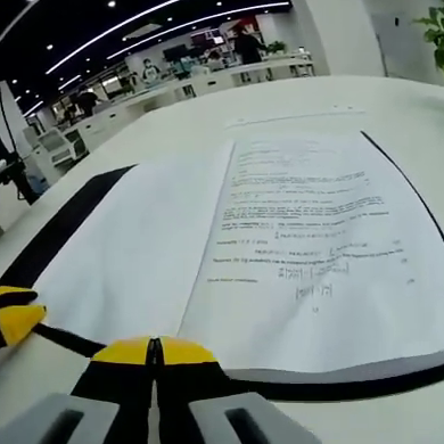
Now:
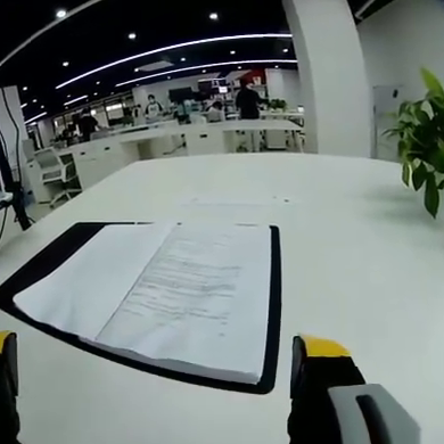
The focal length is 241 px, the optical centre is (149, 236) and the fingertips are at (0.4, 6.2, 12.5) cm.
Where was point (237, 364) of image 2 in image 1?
out of view
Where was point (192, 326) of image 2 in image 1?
[361, 278]
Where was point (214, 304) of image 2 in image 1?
[370, 231]
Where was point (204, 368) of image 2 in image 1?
[423, 358]
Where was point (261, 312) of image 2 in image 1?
[435, 231]
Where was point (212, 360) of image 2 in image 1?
[429, 336]
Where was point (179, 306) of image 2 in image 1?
[317, 249]
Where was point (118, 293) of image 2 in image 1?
[194, 247]
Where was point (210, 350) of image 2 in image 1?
[415, 315]
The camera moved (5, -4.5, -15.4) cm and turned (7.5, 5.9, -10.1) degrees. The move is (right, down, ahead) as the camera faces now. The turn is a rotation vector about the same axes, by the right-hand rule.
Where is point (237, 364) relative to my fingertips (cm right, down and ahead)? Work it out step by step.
Same point in image 1: out of view, so can't triangulate
Estimated depth: about 19.0 cm
Right of the camera: about 8.1 cm
Down from the camera: about 11.9 cm
From the fingertips = (right, down, depth) - fingertips = (8.1, 11.9, 19.0) - (0.4, 6.2, 12.5) = (7.7, 5.7, 6.5) cm
Is that point where the fingertips would close? no
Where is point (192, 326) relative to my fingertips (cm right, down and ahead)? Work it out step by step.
Same point in image 1: (361, 278)
Lens distortion: too large to triangulate
Estimated depth: about 24.7 cm
Right of the camera: about 4.7 cm
Down from the camera: about 9.8 cm
From the fingertips = (right, down, depth) - fingertips = (4.7, 9.8, 24.7) - (0.4, 6.2, 12.5) = (4.3, 3.6, 12.2) cm
Is that point where the fingertips would close? no
